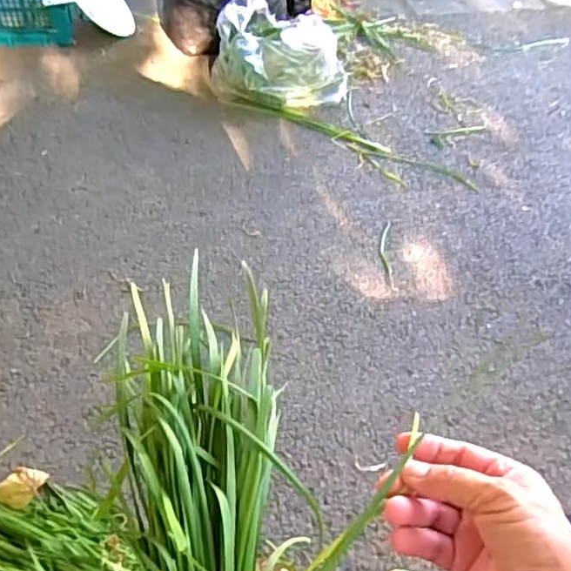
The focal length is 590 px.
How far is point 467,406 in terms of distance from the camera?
3.047 feet

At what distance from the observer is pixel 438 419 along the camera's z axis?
35.77 inches

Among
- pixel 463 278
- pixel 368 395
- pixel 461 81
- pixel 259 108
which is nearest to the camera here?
pixel 368 395

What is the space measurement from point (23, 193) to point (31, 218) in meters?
0.070

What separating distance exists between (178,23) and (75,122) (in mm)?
380

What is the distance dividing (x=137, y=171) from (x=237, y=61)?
361mm

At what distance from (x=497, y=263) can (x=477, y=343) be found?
0.205 m

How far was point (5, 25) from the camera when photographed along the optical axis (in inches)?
56.11

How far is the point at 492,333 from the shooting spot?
1.024 m

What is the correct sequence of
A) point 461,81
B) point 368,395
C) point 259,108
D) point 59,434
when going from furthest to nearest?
point 461,81 → point 259,108 → point 368,395 → point 59,434

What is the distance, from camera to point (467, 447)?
0.364 m

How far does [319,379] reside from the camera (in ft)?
3.076

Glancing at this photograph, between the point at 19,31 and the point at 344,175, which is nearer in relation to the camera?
the point at 344,175

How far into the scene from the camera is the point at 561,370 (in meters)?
0.984

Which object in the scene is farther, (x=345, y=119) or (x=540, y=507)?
(x=345, y=119)

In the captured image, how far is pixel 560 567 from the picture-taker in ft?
0.950

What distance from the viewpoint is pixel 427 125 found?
4.579 feet

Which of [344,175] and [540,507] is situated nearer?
[540,507]

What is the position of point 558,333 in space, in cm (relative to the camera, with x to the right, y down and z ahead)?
(47.2, 8.4, 103.0)

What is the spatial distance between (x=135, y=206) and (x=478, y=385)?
27.84 inches

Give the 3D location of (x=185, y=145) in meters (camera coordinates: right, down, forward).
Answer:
(-0.215, -0.301, 1.284)

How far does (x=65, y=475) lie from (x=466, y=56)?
141.6cm

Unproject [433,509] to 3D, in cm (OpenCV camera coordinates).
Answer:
(8.8, 13.3, 35.1)
